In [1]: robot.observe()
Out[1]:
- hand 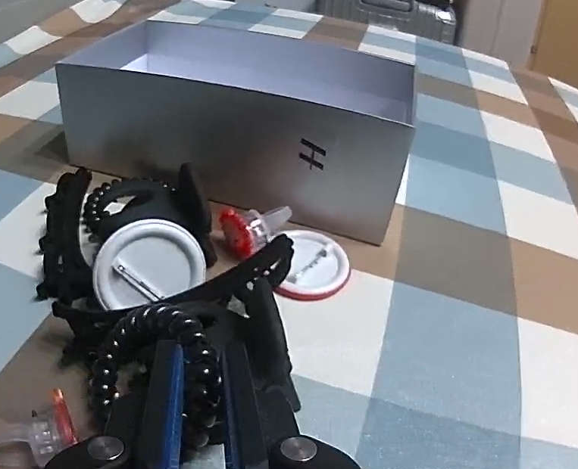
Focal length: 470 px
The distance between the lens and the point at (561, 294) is 214 mm.
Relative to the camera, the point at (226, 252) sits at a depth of 208 mm.
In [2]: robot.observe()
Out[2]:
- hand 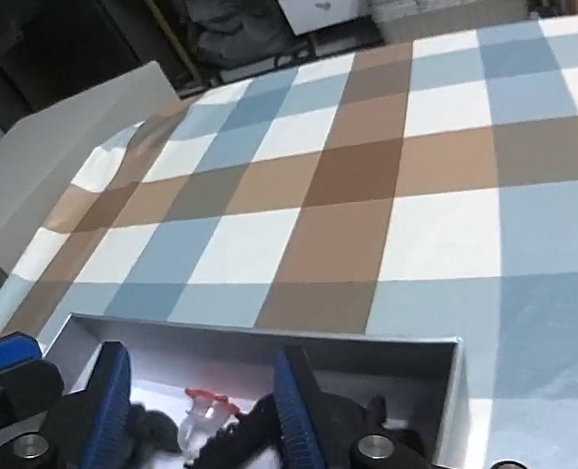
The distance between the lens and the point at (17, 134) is 702 mm.
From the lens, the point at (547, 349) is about 171 mm away.
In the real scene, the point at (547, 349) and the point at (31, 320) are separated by 364 mm, point to point.
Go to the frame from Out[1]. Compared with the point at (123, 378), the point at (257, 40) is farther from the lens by 130 mm.
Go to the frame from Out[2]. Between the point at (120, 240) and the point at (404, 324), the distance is 255 mm.
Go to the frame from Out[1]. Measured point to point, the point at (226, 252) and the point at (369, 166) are 74 mm apart.
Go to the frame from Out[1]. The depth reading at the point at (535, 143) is 354 mm.
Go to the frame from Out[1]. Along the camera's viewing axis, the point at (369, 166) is 200 mm out.
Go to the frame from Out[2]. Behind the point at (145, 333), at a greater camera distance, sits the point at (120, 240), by 181 mm.
